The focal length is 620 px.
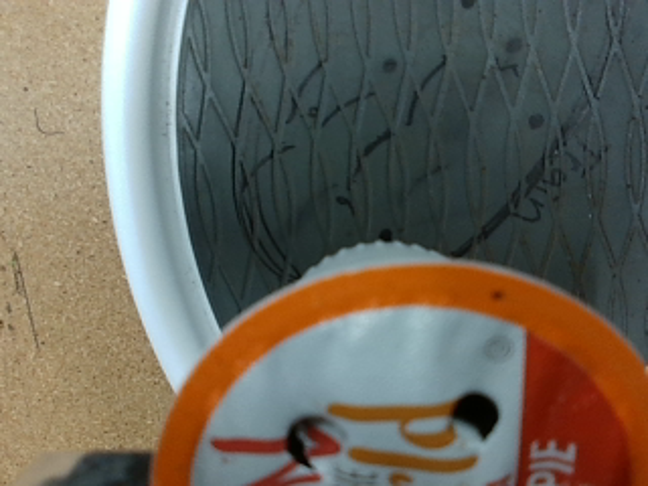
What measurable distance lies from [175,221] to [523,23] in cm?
9.9

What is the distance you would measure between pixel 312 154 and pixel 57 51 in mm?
231

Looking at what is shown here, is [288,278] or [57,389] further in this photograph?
[57,389]

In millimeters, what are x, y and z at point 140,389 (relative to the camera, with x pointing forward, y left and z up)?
(376, 117, -89)

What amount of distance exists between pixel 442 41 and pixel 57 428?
348 mm

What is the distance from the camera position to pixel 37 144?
0.34 meters

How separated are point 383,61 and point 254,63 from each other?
0.03 metres

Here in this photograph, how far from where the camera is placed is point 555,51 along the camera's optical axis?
0.491ft

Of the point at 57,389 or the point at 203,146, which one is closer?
the point at 203,146

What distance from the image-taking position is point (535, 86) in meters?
0.15

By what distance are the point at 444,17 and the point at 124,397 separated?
313mm

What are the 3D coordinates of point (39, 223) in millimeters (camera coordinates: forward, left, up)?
(352, 166, 11)

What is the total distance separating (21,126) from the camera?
337mm

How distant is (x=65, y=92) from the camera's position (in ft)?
1.09

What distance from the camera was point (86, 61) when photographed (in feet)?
1.07

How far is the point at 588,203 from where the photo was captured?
160 millimetres

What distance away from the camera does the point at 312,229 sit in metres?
0.16

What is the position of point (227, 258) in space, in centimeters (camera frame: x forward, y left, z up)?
(16.7, 2.9, -0.4)

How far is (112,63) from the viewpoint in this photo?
0.473 ft

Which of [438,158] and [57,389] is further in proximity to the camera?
[57,389]

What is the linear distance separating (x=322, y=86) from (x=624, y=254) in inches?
3.52
